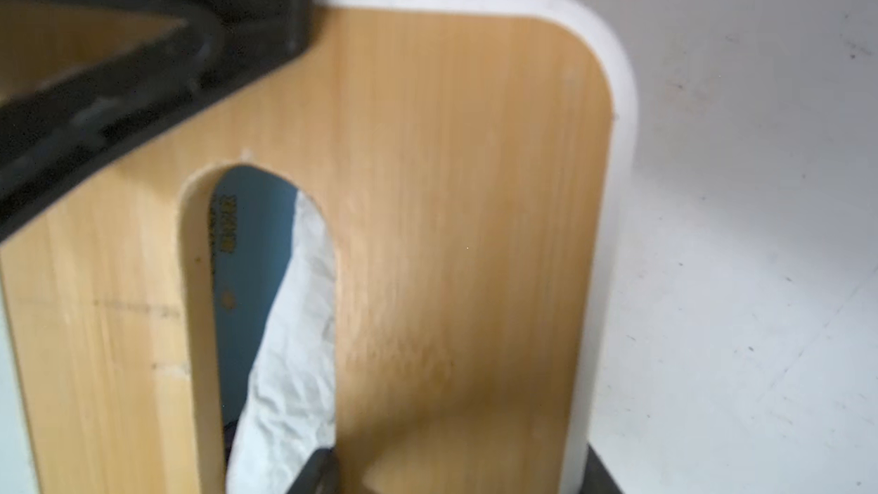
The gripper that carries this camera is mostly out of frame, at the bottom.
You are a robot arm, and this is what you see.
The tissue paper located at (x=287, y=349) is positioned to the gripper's left.
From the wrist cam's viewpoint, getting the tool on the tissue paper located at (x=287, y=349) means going up.
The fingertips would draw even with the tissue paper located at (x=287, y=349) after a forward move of 2.0 cm.
